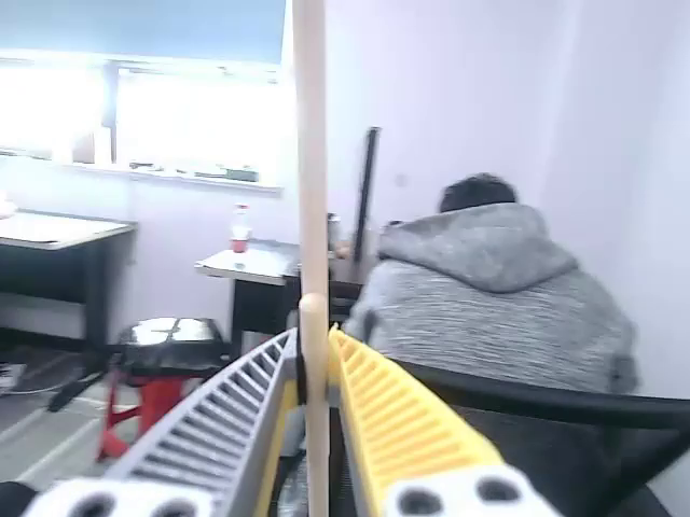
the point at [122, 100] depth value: 2.1 metres
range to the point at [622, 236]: 1.6 metres
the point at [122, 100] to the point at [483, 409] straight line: 2.1 metres
